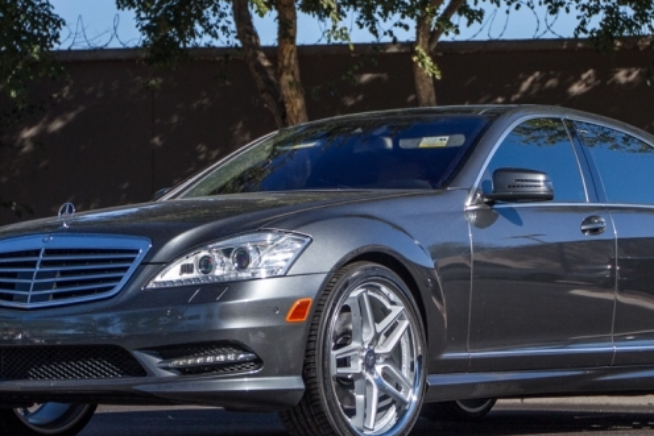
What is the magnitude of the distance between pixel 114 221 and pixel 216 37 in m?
10.6

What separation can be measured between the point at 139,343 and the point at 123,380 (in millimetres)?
168

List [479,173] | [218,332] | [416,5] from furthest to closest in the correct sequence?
[416,5]
[479,173]
[218,332]

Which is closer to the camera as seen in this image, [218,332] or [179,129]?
[218,332]

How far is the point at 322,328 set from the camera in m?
5.78

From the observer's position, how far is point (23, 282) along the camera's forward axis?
6.07 m

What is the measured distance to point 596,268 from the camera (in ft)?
23.3

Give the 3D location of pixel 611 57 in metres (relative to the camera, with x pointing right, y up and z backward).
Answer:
(3.39, 1.92, -17.53)

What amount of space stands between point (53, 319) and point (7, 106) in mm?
13069

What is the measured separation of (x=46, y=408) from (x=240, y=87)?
11534mm

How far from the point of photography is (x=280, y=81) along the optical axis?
15.4 meters

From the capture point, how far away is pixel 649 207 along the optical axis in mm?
7698

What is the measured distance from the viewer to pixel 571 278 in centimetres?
693

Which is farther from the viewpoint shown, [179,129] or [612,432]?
[179,129]

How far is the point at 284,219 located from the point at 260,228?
0.12 m

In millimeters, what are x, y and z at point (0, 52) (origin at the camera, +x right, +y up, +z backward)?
(-3453, 1759, -15704)

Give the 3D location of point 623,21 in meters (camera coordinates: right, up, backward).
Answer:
(3.17, 2.10, -15.74)

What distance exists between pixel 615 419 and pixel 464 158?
8.99 ft

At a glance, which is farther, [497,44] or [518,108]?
[497,44]

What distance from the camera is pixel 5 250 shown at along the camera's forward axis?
621 cm

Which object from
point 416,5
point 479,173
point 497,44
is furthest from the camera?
point 497,44

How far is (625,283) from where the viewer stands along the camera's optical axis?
7270mm

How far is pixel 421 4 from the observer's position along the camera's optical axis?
14.7m
